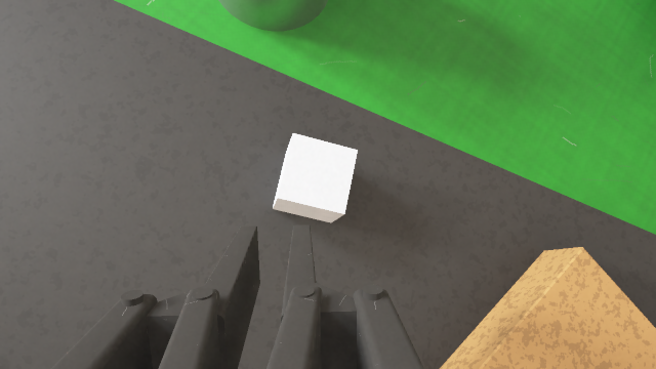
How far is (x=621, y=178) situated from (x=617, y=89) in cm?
5.9

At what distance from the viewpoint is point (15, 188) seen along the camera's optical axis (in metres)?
0.209

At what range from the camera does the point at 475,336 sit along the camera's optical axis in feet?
0.748

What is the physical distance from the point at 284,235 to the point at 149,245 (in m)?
0.065

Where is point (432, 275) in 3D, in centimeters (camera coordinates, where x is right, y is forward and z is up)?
(5.5, 23.8, -4.8)

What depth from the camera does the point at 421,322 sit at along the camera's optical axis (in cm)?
23.2

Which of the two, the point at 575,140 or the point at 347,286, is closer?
the point at 347,286

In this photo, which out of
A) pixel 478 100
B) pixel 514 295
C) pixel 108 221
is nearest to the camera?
pixel 108 221

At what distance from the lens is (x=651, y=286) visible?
26.2cm

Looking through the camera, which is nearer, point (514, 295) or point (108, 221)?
point (108, 221)

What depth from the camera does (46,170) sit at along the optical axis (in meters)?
0.213

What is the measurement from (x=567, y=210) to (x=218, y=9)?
0.752 ft

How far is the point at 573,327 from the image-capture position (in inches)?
8.39

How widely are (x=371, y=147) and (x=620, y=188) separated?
158 mm

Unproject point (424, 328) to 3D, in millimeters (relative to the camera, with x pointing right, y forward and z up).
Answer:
(50, 231, -74)

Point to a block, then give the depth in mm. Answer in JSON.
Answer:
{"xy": [315, 178], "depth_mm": 204}

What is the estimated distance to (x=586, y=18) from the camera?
296 millimetres

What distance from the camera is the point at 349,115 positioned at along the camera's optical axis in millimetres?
248
